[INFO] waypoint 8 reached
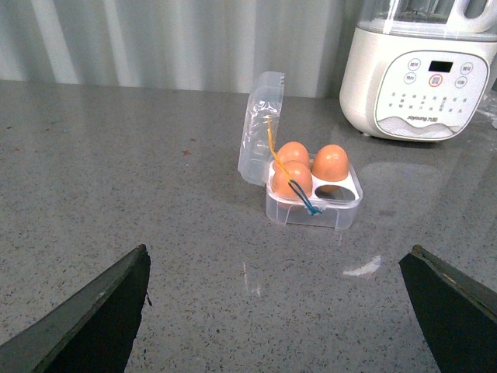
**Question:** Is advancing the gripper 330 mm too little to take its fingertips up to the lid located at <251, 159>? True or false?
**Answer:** False.

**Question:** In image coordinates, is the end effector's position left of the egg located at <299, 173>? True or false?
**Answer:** True.

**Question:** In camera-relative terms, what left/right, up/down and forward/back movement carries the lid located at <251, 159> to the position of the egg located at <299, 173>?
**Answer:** Right: 49 mm, down: 15 mm and back: 11 mm.

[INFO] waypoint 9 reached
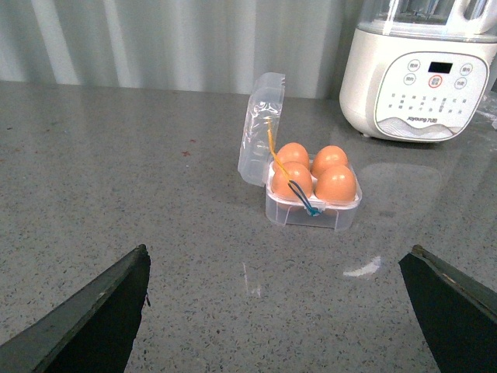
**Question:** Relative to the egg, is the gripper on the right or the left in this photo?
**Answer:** Left.

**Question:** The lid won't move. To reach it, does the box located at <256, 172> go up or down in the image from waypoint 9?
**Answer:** Up.

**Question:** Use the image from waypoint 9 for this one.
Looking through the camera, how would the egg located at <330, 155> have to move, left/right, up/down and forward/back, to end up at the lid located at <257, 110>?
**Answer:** Left: 82 mm, up: 42 mm and back: 33 mm.

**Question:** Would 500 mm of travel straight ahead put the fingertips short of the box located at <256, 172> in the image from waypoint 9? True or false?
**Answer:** False.

